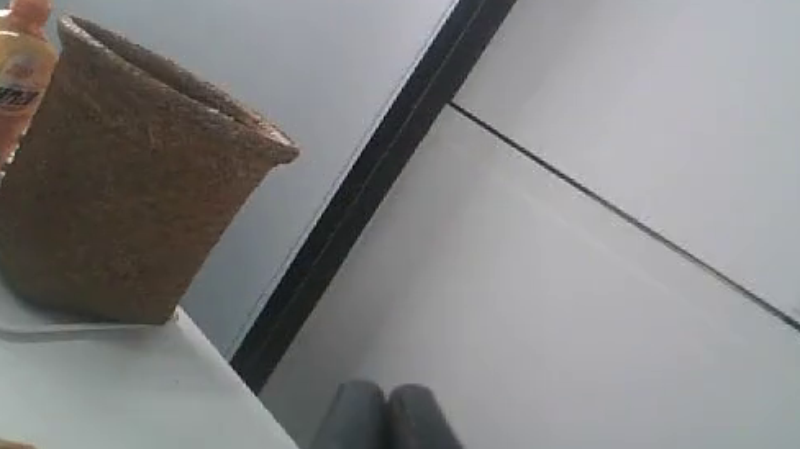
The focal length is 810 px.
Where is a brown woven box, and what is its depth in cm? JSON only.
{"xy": [138, 159], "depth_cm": 73.8}
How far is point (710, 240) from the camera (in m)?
1.078
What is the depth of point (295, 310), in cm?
141.2
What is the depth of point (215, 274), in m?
1.406
